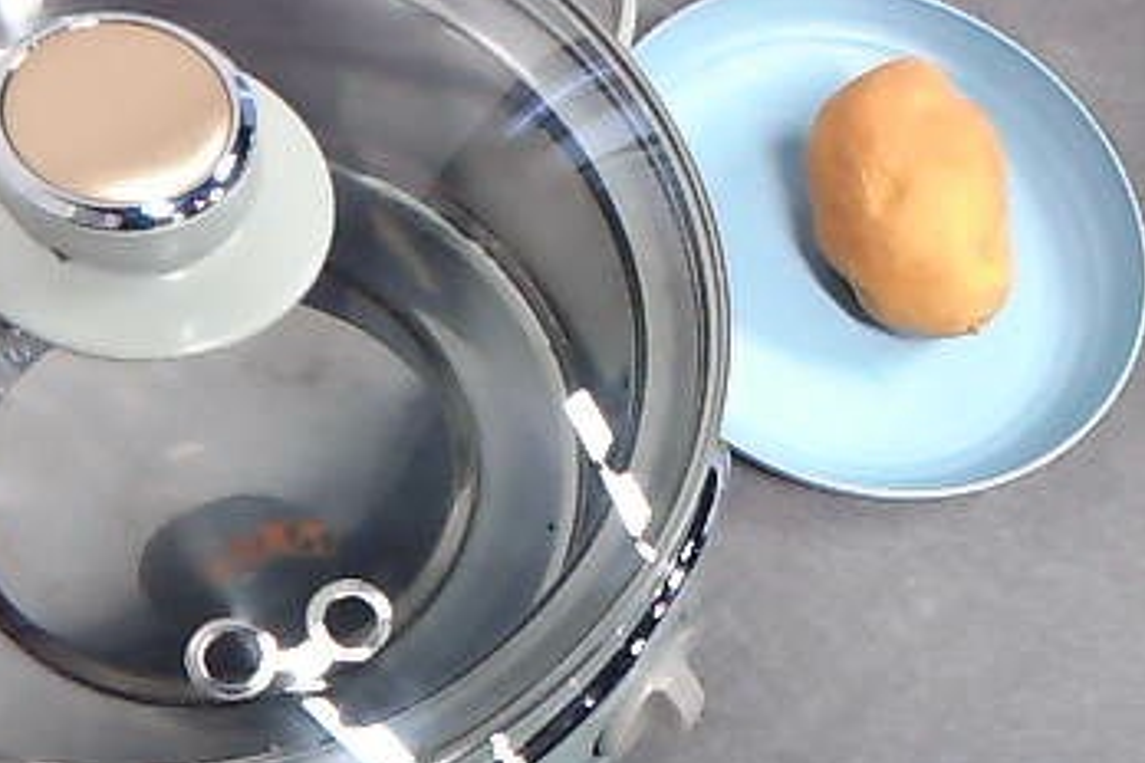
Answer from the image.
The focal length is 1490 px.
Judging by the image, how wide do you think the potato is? 0.064m
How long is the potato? 0.091m
